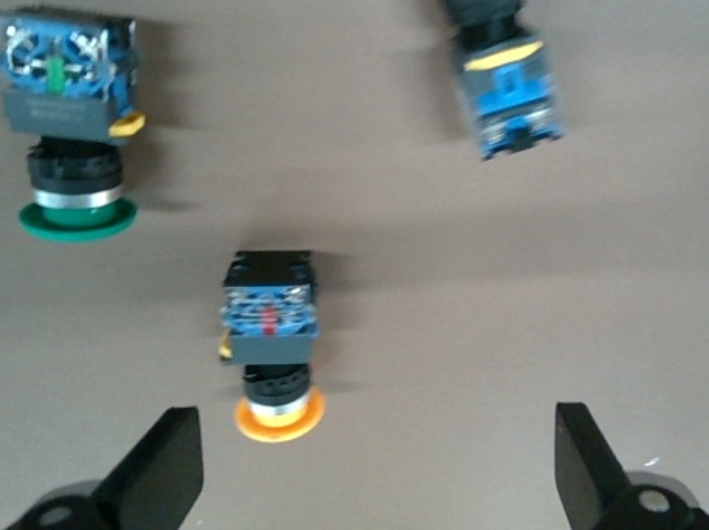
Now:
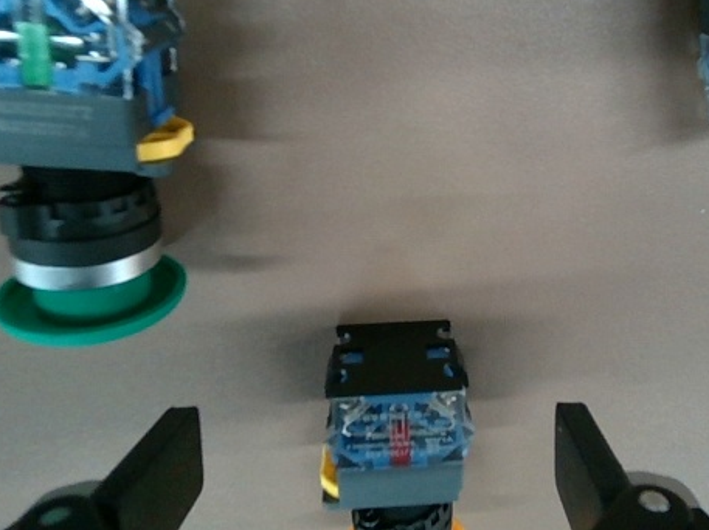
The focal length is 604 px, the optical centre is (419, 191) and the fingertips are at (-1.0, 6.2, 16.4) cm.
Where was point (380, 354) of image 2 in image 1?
[261, 265]
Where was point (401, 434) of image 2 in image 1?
[268, 313]
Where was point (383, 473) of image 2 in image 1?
[258, 339]
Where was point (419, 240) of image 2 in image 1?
[288, 196]
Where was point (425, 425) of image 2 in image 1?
[284, 308]
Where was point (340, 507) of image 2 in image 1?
[232, 364]
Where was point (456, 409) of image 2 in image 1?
[304, 298]
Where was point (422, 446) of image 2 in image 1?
[283, 322]
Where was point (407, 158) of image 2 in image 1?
[279, 144]
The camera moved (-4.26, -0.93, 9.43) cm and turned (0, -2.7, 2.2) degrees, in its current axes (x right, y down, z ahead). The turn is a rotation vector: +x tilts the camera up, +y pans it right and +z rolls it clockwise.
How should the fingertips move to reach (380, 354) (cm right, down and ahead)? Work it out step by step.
Same point in image 1: (261, 265)
Lens distortion: small
Without the rotation = (261, 265) rotated by (0, 2.7, -2.2) degrees = (294, 270)
Shift in x = 294 − 380 = -86 px
Pixels from centre = 294 − 419 = -125 px
Depth = (focal length × move right − pixels from centre × move ahead) / shift = (604 × (-4.26) − (-125) × 9.43) / (-86) = (-2573.04 − (-1178.75)) / (-86) = -1394.29 / (-86) = 16.2 cm
Right of the camera = (x − centre x) × depth / focal length = (380 − 419) × 16.2 / 604 = -1.0 cm
Down from the camera = (y − centre y) × depth / focal length = (354 − 191) × 16.2 / 604 = 4.4 cm
From the fingertips = (right, down, depth) − fingertips = (-1.0, 4.4, 16.2) − (-1.0, 6.2, 16.4) = (0.0, -1.8, -0.2) cm
Between the fingers? no
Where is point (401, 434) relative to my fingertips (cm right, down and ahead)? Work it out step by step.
Same point in image 1: (268, 313)
Lens distortion: small
Without the rotation = (268, 313) rotated by (0, 2.7, -2.2) degrees = (303, 317)
Shift in y = 317 − 434 = -117 px
Pixels from centre = 317 − 191 = 126 px
Depth = (focal length × move down − pixels from centre × move ahead) / shift = (604 × (-0.93) − 126 × 9.43) / (-117) = (-561.72 − 1188.18) / (-117) = -1749.9 / (-117) = 15.0 cm
Right of the camera = (x − centre x) × depth / focal length = (401 − 419) × 15.0 / 604 = -0.4 cm
Down from the camera = (y − centre y) × depth / focal length = (434 − 191) × 15.0 / 604 = 6.0 cm
From the fingertips = (right, down, depth) − fingertips = (-0.4, 6.0, 15.0) − (-1.0, 6.2, 16.4) = (0.6, -0.2, -1.4) cm
Between the fingers? yes
